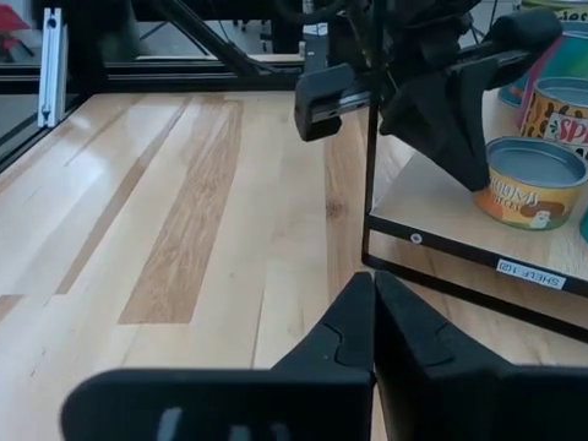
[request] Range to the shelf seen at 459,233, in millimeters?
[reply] 249 millimeters
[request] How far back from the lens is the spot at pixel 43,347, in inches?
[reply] 10 inches
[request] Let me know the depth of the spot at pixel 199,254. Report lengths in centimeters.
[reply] 32 centimeters
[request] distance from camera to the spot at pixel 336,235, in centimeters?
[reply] 33 centimeters
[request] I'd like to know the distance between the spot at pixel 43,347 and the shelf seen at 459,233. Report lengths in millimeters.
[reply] 271 millimeters
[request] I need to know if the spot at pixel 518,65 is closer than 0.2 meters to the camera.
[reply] No
